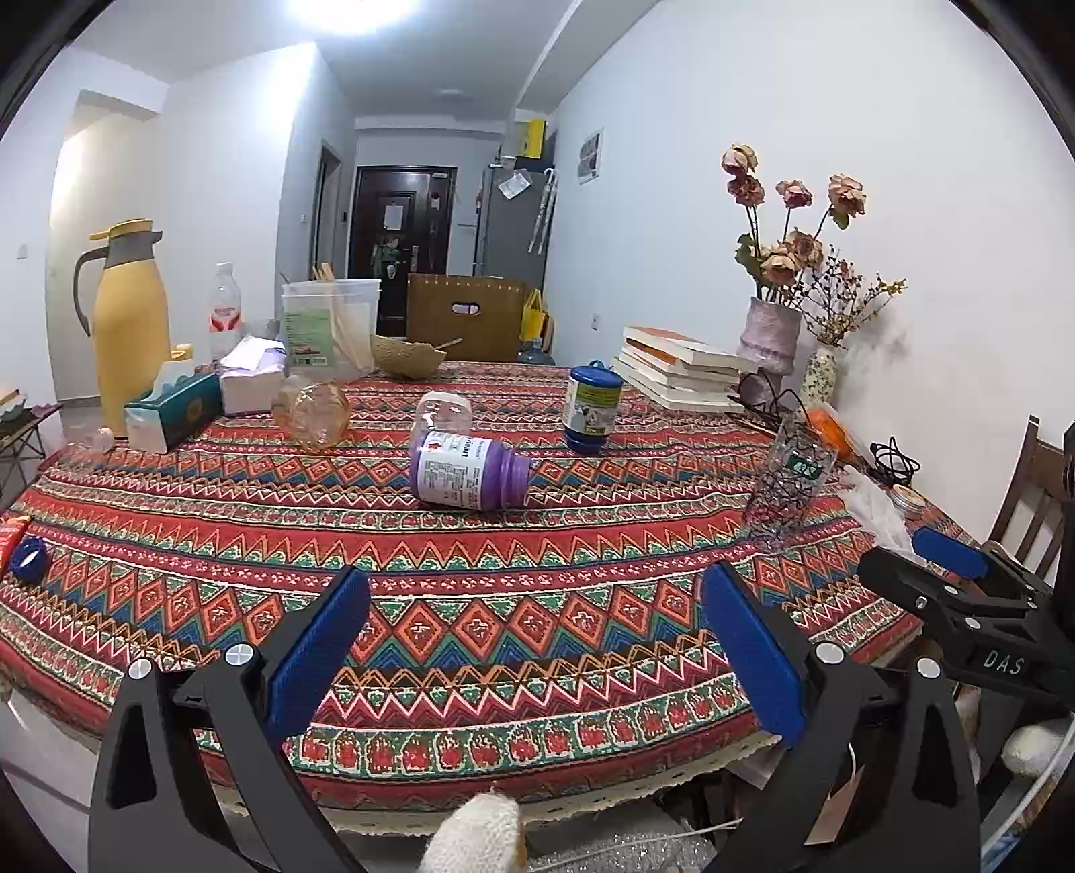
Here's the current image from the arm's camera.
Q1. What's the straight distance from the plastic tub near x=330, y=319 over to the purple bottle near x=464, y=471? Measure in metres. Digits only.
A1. 0.456

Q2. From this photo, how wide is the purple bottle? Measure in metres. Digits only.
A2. 0.060

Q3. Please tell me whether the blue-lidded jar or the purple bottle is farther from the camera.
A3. blue-lidded jar

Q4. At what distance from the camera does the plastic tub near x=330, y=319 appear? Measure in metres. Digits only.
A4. 0.603

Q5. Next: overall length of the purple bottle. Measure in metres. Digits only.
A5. 0.100

